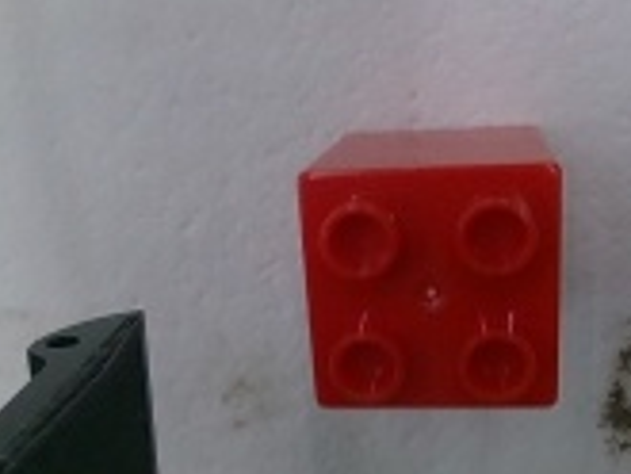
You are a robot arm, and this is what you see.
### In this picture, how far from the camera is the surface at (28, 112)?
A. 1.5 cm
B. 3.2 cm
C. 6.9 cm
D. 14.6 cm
D.

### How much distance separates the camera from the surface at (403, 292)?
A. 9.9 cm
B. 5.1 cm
A.

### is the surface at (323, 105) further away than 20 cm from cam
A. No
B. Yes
A.

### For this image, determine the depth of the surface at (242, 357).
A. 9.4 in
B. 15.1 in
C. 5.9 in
C.

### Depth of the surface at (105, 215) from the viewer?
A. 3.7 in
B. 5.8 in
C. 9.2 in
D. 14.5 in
B.

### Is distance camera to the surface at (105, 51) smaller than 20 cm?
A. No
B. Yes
B.

